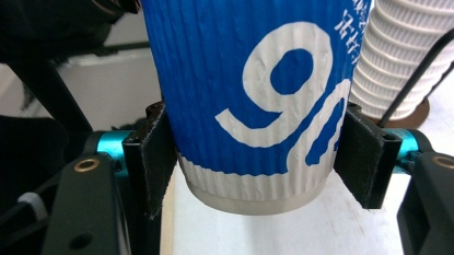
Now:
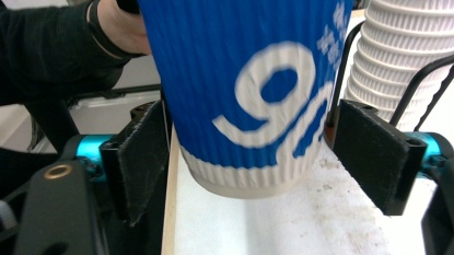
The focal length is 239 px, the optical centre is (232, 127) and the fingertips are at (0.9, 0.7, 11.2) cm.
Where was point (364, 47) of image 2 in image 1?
[376, 21]
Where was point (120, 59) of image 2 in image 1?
[113, 14]
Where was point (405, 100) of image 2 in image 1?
[417, 74]
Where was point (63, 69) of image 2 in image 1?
[50, 25]
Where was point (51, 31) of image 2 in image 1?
out of view
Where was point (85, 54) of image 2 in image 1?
[74, 8]
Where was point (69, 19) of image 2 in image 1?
out of view
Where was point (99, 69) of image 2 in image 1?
[89, 25]
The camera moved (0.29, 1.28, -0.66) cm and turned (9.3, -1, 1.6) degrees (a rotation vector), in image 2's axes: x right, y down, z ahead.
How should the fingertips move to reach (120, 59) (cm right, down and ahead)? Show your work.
Match in image 1: (113, 14)
Lens distortion: small
Without the rotation = (113, 14) rotated by (-9.3, 1, -1.6) degrees = (123, 62)
Parallax in x = 123 - 120 = 3 px, too small to triangulate
Depth by eye ≈ 24.7 cm
Right of the camera = (x - centre x) · depth / focal length = (120 - 232) · 24.7 / 239 = -11.6 cm
Down from the camera = (y - centre y) · depth / focal length = (59 - 127) · 24.7 / 239 = -7.0 cm
From the fingertips = (right, down, depth) - fingertips = (-11.6, -7.0, 24.7) - (0.9, 0.7, 11.2) = (-12.5, -7.7, 13.5) cm
Would the fingertips close on that exact spot? no
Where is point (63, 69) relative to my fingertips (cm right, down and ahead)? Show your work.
Match in image 1: (50, 25)
Lens distortion: small
Without the rotation = (50, 25) rotated by (-9.3, 1, -1.6) degrees = (63, 74)
Parallax in y = 74 - 69 = 5 px, too small to triangulate
Depth by eye ≈ 27.1 cm
Right of the camera ≈ -19.3 cm
Down from the camera ≈ -6.7 cm
From the fingertips = (right, down, depth) - fingertips = (-19.3, -6.7, 27.1) - (0.9, 0.7, 11.2) = (-20.2, -7.4, 15.9) cm
Would the fingertips close on that exact spot? no
